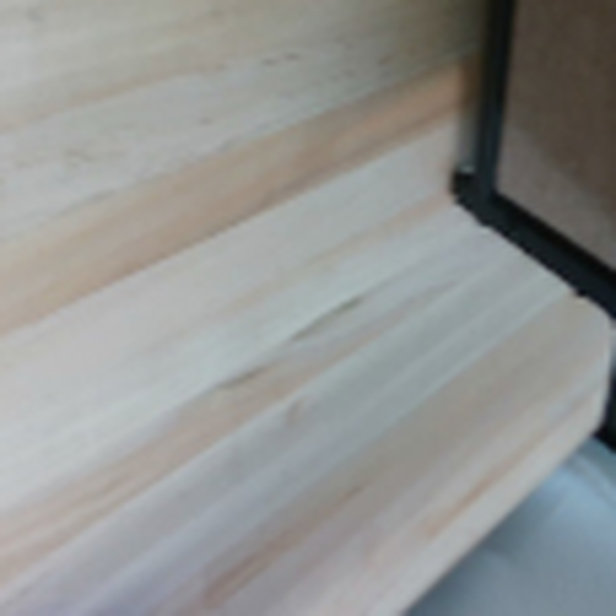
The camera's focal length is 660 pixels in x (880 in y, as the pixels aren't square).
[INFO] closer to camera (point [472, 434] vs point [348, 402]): point [348, 402]
